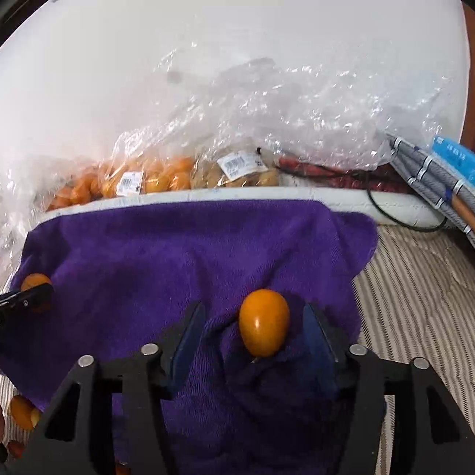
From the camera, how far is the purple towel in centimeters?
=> 19.0 cm
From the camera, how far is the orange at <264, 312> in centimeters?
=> 12.5 cm
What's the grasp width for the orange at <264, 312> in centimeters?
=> 3.0 cm
